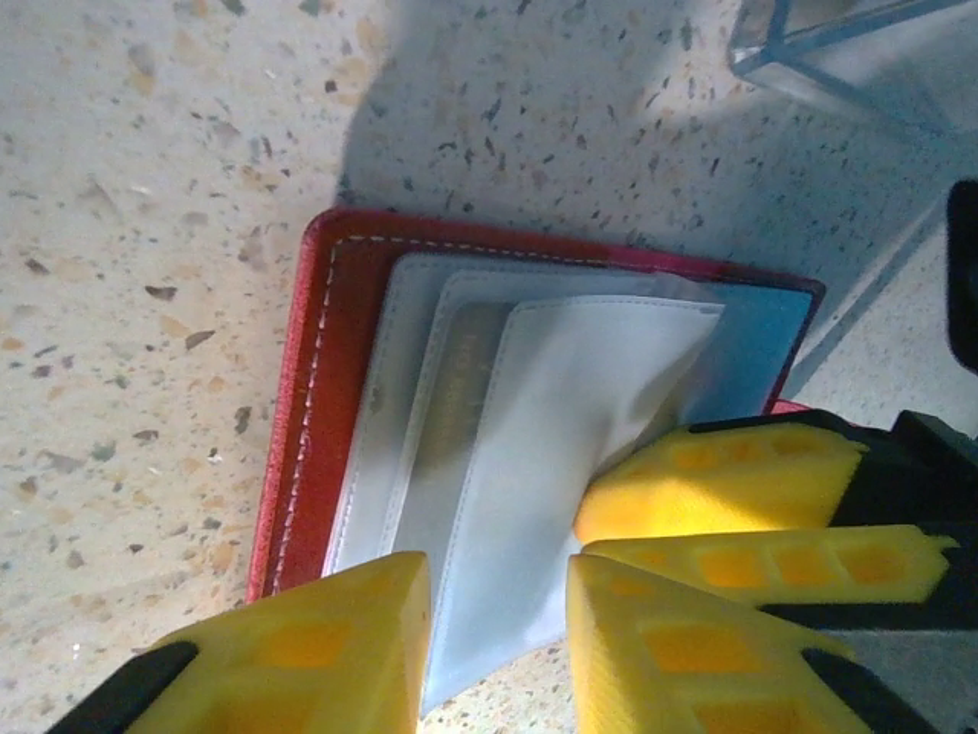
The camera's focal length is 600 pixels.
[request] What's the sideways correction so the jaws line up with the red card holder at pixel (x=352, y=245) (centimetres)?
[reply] left 1.9
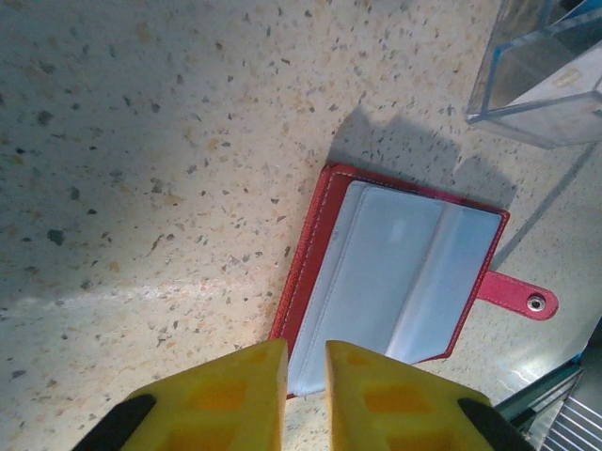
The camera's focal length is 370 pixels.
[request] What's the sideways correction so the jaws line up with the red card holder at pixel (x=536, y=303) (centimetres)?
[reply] right 14.4
